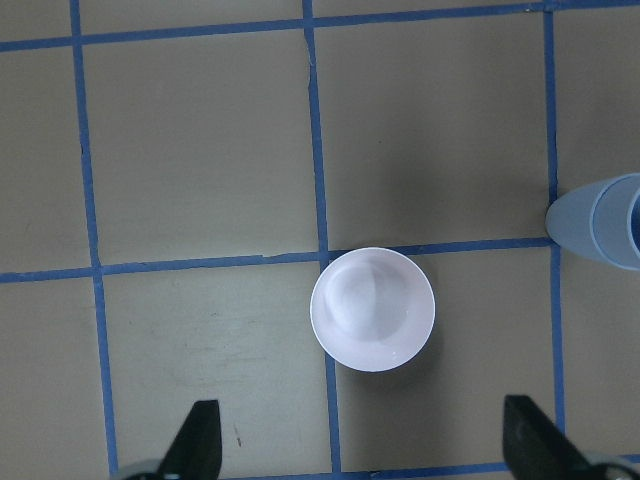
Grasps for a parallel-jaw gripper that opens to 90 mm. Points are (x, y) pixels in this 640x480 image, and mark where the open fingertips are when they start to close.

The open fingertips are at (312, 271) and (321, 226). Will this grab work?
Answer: No

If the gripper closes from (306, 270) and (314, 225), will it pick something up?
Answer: No

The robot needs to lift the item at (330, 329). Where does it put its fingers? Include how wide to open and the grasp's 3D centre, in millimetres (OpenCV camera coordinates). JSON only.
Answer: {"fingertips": [[383, 328], [392, 371]], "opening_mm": 46, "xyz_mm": [65, 114, 475]}

